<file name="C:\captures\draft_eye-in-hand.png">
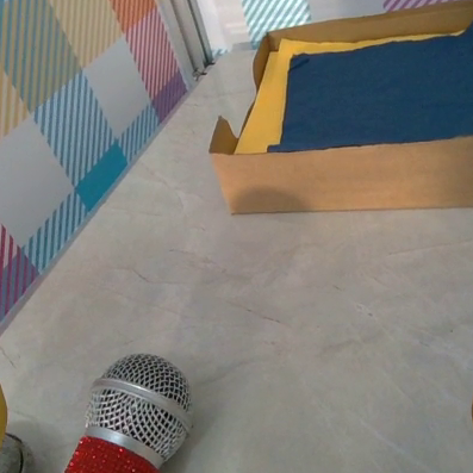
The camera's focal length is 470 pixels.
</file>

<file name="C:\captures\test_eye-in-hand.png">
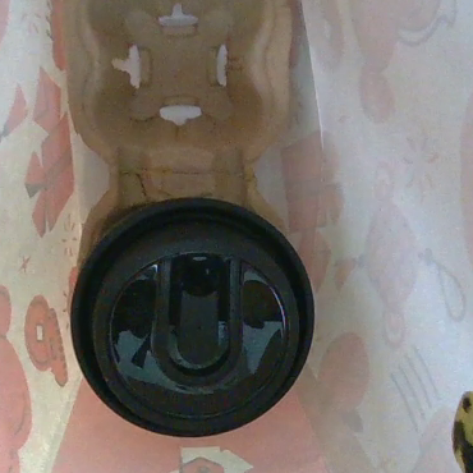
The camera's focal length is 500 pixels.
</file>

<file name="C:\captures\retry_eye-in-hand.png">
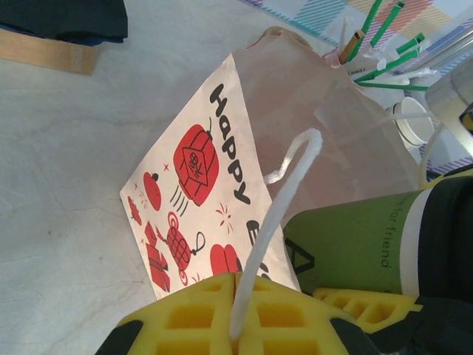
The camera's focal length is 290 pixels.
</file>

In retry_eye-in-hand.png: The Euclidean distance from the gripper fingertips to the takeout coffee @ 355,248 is 2.7 in.
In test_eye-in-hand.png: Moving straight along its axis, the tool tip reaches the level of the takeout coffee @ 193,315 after 2.8 in.
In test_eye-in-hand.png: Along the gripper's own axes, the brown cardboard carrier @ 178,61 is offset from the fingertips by 0.5 in left, 1.3 in up and 8.6 in forward.
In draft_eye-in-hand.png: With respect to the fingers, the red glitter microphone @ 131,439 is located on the left.
